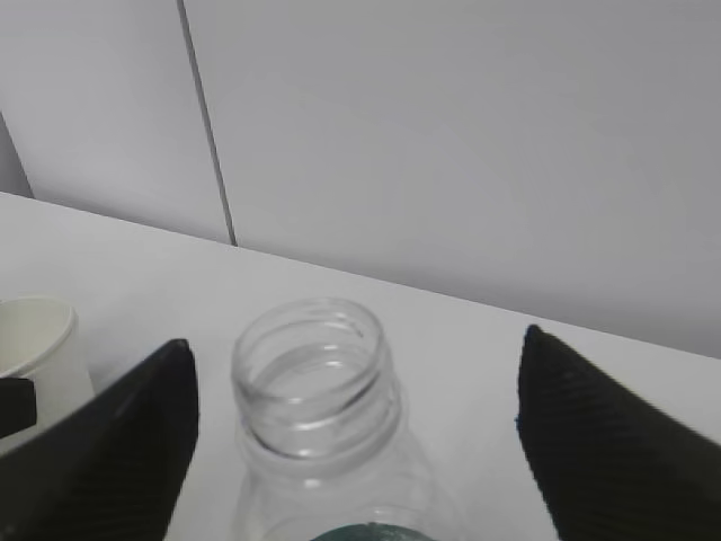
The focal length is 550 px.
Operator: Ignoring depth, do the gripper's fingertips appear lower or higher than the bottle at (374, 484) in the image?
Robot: higher
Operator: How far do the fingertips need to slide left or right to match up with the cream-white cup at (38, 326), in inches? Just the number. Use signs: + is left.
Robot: 6.5
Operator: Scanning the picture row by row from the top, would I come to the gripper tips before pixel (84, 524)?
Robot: yes
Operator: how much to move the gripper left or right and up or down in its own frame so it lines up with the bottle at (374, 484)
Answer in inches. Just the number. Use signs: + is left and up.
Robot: (-0.4, -5.8)
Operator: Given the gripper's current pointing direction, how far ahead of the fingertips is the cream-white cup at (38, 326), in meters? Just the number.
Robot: 0.157
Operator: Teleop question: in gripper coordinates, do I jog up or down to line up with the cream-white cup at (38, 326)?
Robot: down
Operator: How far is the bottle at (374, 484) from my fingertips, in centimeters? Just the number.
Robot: 18.0
